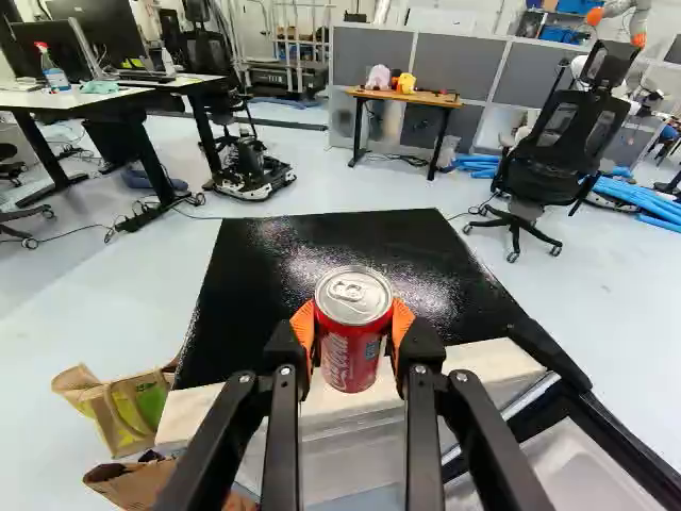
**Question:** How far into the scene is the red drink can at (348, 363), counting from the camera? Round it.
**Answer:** Around 0.2 metres.

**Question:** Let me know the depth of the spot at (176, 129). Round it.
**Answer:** That's 3.5 metres.

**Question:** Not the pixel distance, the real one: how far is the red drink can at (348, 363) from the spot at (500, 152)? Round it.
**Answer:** Best guess: 3.5 metres.

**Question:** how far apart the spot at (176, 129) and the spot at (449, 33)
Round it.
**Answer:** They're about 3.5 metres apart.

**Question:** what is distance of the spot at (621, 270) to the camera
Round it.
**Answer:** Around 1.8 metres.

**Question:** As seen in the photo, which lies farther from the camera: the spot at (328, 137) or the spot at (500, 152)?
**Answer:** It's the spot at (328, 137).

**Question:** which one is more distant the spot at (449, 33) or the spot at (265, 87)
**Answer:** The spot at (265, 87) is the farther one.

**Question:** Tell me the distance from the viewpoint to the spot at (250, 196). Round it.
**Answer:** 2.1 metres.

